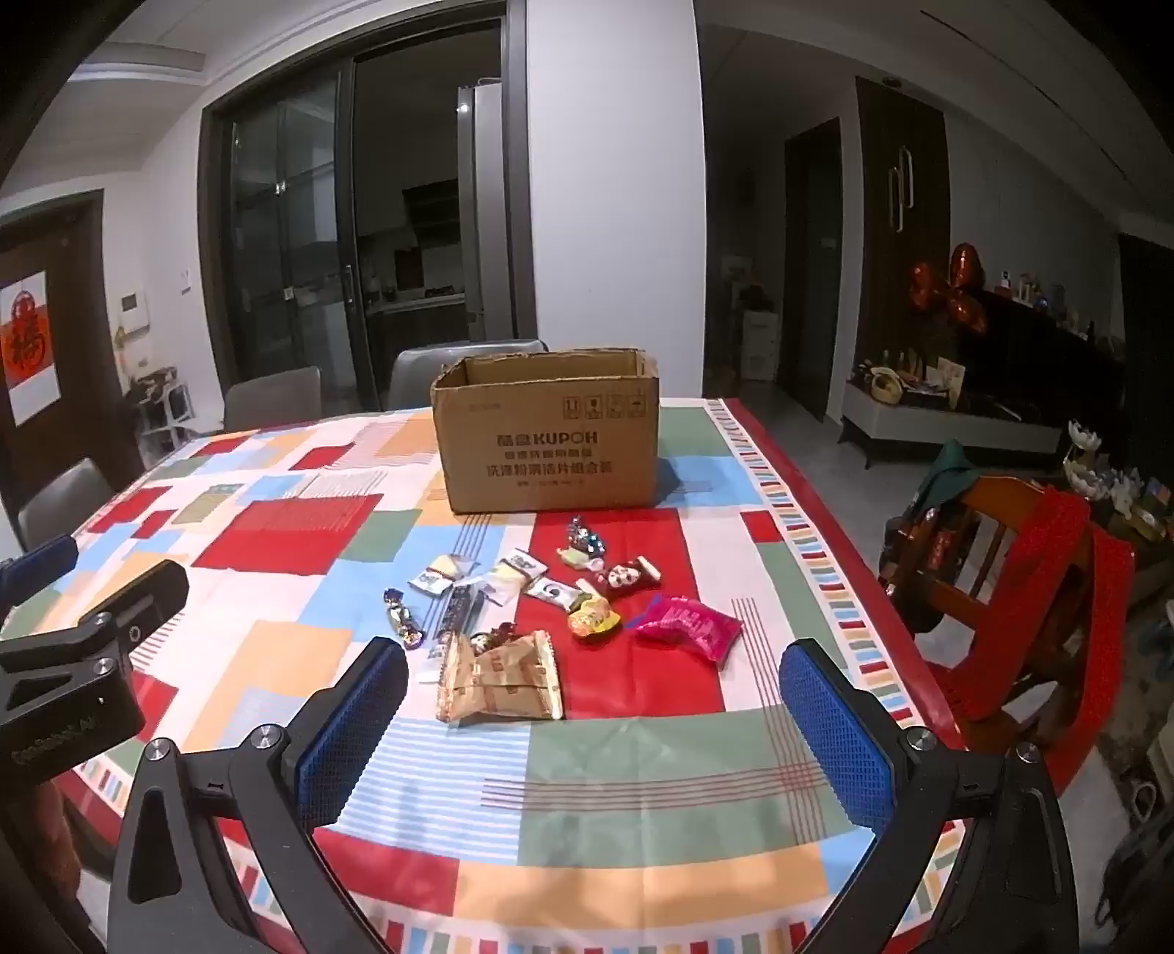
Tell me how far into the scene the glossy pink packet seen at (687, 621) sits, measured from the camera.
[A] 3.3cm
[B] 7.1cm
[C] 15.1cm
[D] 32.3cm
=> D
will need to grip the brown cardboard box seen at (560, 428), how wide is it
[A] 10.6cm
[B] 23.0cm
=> B
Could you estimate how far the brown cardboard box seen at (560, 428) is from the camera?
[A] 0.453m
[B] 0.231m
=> A
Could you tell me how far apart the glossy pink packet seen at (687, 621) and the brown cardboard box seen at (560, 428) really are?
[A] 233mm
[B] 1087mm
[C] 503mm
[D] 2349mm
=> A
